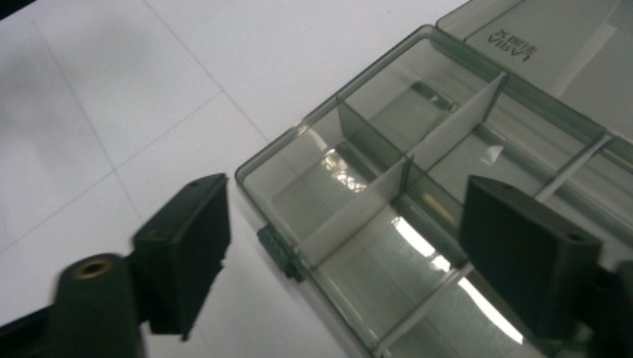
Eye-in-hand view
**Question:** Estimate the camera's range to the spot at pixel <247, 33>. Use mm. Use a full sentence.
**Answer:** The estimated depth of the spot at pixel <247, 33> from the camera is 252 mm.

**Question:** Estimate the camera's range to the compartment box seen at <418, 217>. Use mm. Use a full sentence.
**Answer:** The estimated depth of the compartment box seen at <418, 217> from the camera is 169 mm.

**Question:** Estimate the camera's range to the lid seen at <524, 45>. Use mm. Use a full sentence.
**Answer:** The estimated depth of the lid seen at <524, 45> from the camera is 184 mm.

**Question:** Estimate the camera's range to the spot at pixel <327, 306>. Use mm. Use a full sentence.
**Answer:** The estimated depth of the spot at pixel <327, 306> from the camera is 161 mm.

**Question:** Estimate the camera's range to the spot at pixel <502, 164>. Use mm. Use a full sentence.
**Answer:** The estimated depth of the spot at pixel <502, 164> from the camera is 173 mm.

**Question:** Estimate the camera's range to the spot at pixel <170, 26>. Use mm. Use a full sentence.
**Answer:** The estimated depth of the spot at pixel <170, 26> from the camera is 273 mm.

